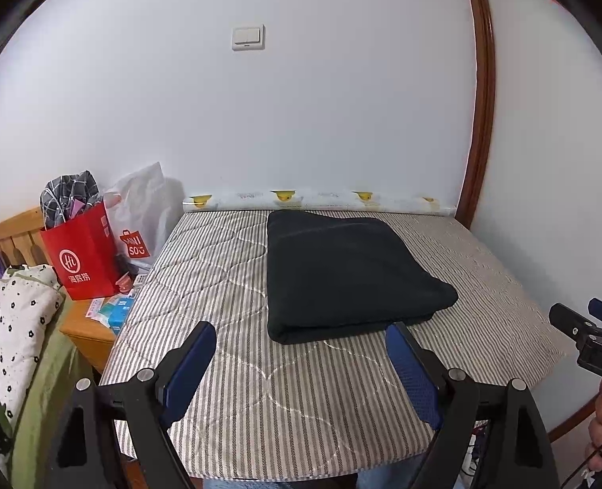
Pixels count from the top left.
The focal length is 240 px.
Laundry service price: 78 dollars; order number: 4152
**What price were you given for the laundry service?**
The laundry service price is 78 dollars.

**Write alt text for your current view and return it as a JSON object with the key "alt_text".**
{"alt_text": "Two black gripper arms with blue pads reach toward a folded black cloth on a striped quilted surface, with red and white bags at the left."}

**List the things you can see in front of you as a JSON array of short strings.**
["folded black cloth", "striped quilted cover", "red bag", "white plastic bag", "light switch", "wooden headboard", "pillow with black spots", "green bedding", "gripper arms with blue pads", "white wall"]

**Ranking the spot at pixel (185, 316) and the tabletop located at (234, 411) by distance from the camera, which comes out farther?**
The spot at pixel (185, 316) is deeper.

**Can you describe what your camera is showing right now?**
A folded black cloth lies on a striped quilted surface against a white wall, with shopping bags to the left and black gripper arms with blue pads in the foreground.

